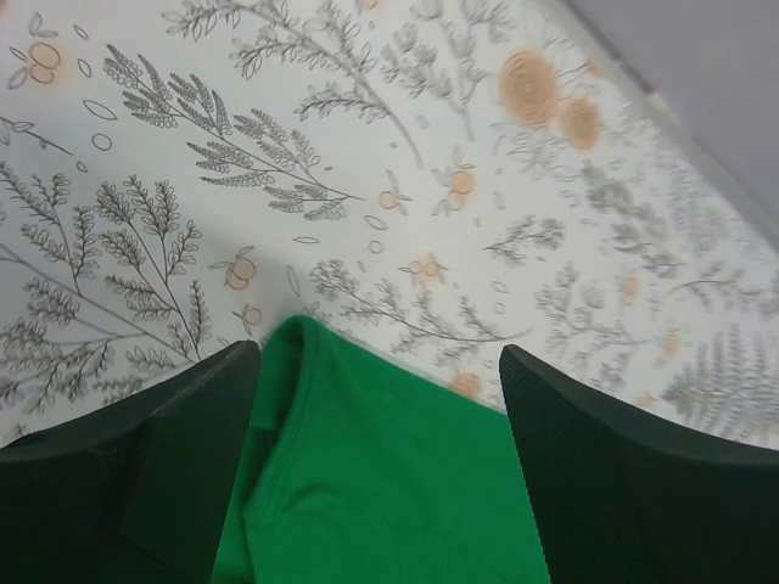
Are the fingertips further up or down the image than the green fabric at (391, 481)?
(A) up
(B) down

A

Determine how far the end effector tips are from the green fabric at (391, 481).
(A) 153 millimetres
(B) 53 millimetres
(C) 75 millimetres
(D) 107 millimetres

D

